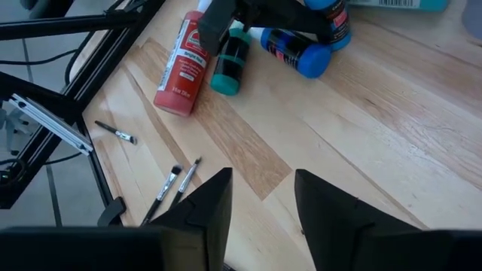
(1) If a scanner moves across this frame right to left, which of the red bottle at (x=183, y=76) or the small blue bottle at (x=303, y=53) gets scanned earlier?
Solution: The small blue bottle.
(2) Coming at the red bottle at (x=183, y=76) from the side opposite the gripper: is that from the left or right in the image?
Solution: Left.
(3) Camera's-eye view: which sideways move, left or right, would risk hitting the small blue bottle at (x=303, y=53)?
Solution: Right.
